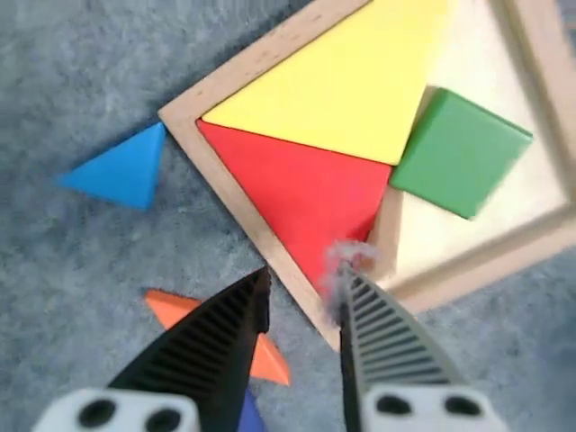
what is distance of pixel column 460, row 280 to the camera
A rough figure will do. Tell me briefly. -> 165 millimeters.
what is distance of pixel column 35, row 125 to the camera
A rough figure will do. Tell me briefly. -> 152 millimeters.
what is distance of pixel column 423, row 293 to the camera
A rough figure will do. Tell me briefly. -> 169 millimeters.
